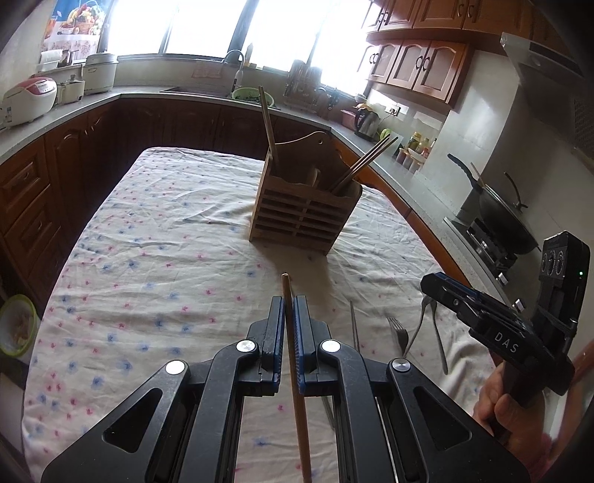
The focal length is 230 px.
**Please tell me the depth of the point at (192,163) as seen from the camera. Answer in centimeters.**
51.4 cm

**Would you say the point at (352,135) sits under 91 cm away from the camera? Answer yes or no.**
no

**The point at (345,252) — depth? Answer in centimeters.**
43.1 cm

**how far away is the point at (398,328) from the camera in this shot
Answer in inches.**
12.3 in

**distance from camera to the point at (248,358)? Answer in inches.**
2.8 in

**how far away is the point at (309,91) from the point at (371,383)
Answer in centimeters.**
191.3 cm

